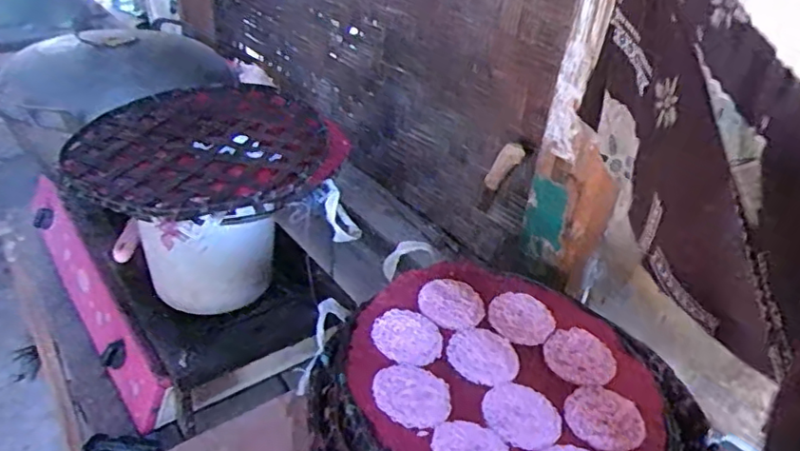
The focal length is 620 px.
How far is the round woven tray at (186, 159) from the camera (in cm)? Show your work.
Edge pixels: (59, 163), (349, 141)
True size ≈ 42.0 cm
Size in the image = √((349 - 59)² + (163 - 141)²) = 291 px
Distance = focal length · true size / size in the image = 620 · 42.0 / 291 = 89.5 cm
